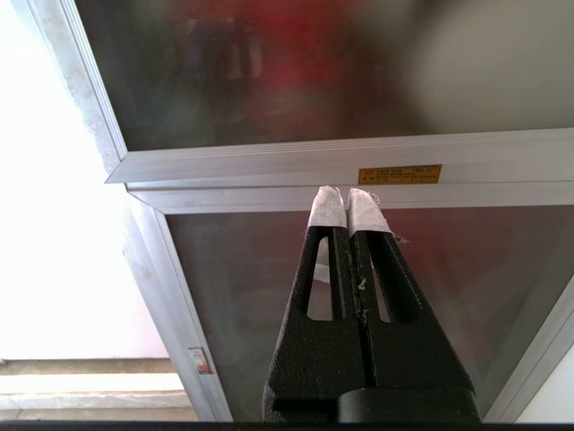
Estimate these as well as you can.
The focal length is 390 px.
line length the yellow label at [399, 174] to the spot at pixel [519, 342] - 44 centimeters
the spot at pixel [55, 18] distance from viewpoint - 34 centimeters
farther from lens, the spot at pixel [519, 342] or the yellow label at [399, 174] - the spot at pixel [519, 342]
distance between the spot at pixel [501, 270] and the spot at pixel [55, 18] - 58 centimeters
